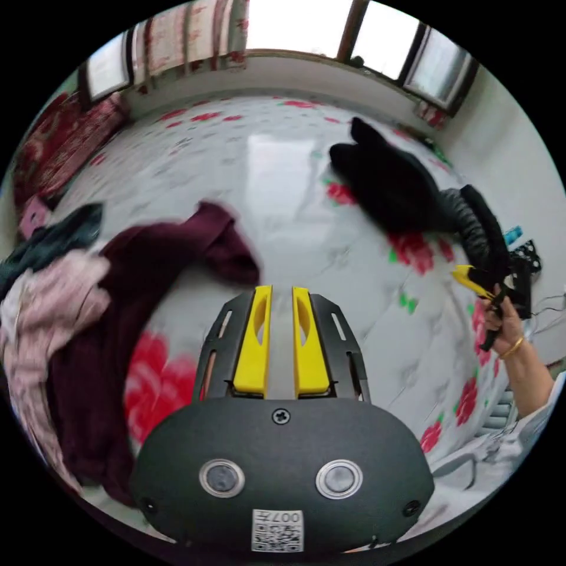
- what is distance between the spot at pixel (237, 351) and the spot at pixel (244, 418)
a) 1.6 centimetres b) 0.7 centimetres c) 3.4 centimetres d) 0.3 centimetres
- c
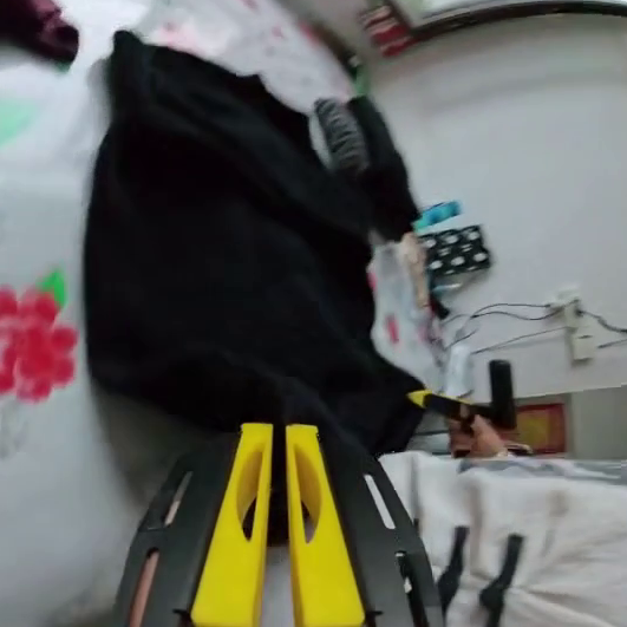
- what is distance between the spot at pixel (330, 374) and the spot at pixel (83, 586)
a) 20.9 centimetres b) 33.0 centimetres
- b
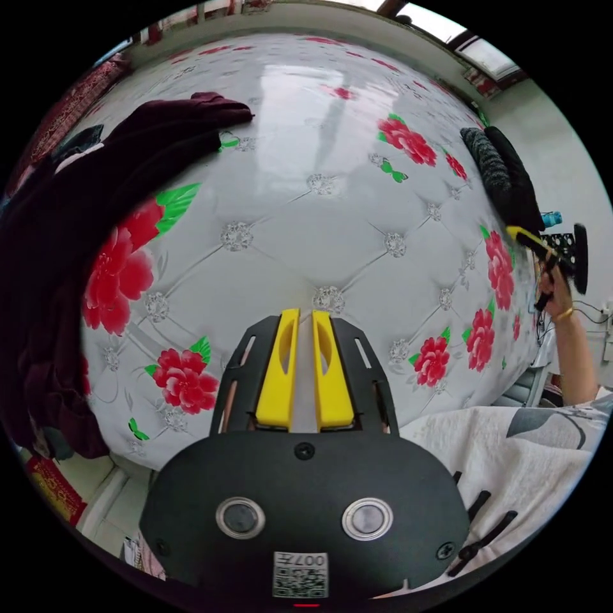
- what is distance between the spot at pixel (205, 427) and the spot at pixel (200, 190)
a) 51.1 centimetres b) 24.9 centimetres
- b
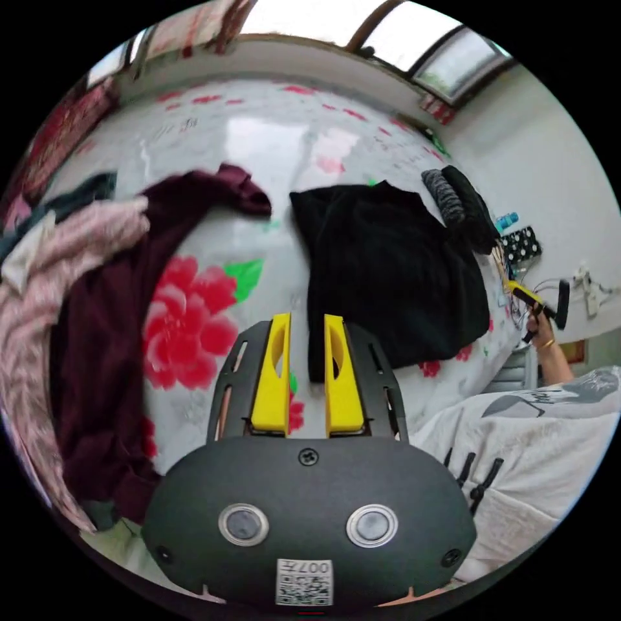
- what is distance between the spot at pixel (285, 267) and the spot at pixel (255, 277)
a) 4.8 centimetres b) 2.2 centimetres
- a
